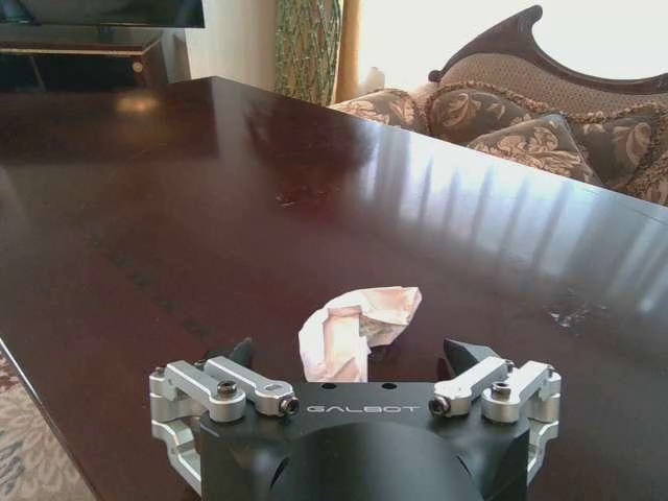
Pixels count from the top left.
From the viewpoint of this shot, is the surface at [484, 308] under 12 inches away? yes
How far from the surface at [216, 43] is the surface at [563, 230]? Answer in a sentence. A straight line from the surface at [563, 230] to the surface at [216, 43] would be 100.1 inches long.
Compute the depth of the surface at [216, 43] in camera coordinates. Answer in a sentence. The surface at [216, 43] has a depth from the camera of 93.8 inches.
